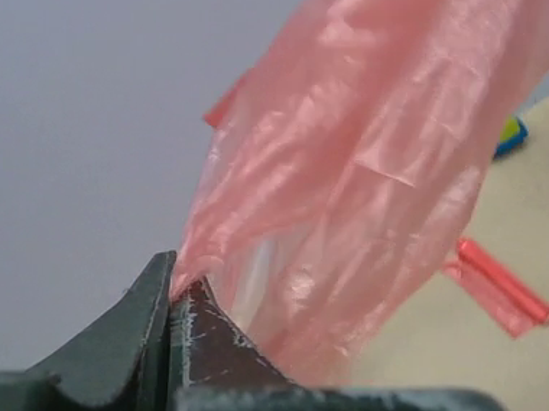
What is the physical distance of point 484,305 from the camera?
58.7 centimetres

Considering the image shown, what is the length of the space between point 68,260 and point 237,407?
2.165ft

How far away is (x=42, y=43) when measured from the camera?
0.520 meters

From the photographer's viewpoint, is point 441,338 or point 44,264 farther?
point 44,264

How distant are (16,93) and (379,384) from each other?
457 millimetres

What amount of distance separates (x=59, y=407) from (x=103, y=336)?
0.052 m

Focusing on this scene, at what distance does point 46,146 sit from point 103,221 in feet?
0.375

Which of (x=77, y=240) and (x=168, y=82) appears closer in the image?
(x=168, y=82)

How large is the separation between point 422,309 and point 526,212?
0.540ft

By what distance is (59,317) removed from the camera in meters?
0.679

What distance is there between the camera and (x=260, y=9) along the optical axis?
59.6 centimetres

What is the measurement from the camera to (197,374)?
0.077 meters

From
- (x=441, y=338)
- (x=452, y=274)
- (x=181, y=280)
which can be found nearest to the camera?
(x=181, y=280)

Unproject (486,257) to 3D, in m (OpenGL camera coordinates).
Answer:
(0.217, -0.053, -0.614)

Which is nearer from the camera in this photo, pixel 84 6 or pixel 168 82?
pixel 84 6

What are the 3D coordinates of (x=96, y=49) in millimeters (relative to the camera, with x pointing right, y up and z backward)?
(-180, 157, -544)

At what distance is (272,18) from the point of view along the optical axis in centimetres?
60.7

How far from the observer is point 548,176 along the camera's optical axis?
0.677 m

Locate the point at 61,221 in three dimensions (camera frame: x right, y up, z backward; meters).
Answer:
(-0.242, -0.018, -0.618)

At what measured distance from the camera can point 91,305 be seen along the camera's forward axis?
0.689 metres

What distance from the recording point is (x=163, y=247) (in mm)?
691

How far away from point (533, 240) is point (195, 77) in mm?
397

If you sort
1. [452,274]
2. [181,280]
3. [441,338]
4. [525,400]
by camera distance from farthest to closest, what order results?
[452,274] → [441,338] → [525,400] → [181,280]
